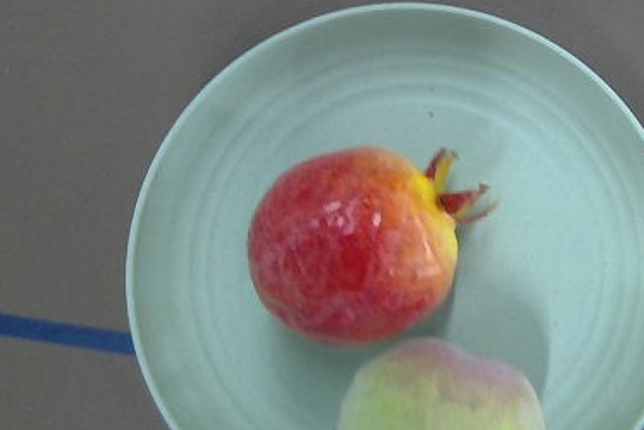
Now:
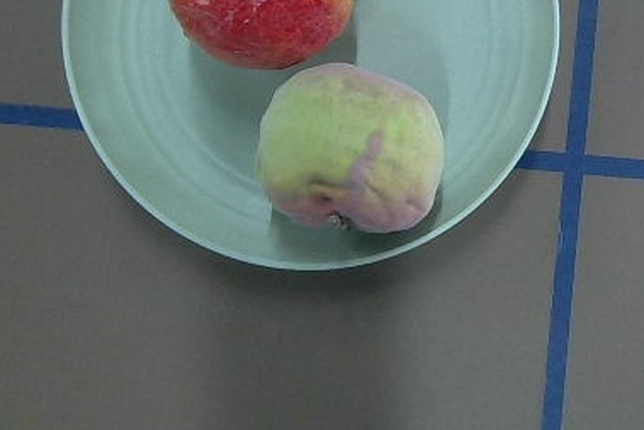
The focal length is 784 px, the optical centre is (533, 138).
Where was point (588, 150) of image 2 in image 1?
out of view
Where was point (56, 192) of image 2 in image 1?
[120, 424]
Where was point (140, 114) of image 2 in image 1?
[211, 356]
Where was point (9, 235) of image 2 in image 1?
out of view
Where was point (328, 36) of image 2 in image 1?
[423, 304]
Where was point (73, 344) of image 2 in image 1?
out of view
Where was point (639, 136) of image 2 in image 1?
out of view
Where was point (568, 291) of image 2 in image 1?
out of view
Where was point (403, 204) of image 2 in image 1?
out of view
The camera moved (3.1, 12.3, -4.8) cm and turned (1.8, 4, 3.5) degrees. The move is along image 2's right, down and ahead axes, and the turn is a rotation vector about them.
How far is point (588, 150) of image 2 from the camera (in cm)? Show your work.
In image 1: out of view, so can't triangulate
Estimated depth ≈ 39.6 cm
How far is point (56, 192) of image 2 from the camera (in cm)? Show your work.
In image 1: (120, 424)
Lens distortion: small
Corrected for the turn = (120, 424) rotated by (-1.8, -4, -3.5) degrees = (62, 492)
Parallax in y = 492 - 192 = 300 px
Pixels from centre = 492 - 138 = 354 px
Depth = (focal length * move down - pixels from centre * move ahead) / parallax = (784 * 12.3 - 354 * (-4.8)) / 300 = (9643.2 - (-1699.2)) / 300 = 11342.4 / 300 = 37.8 cm
